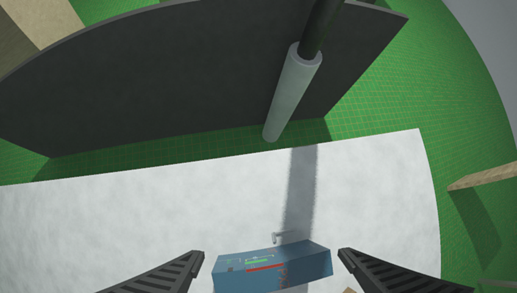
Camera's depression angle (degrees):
73°
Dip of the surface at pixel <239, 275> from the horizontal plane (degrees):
0°
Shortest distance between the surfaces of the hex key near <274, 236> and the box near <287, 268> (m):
0.011 metres
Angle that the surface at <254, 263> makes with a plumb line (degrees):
0°
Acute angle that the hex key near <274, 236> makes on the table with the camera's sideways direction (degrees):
9°
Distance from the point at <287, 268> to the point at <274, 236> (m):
0.111 metres
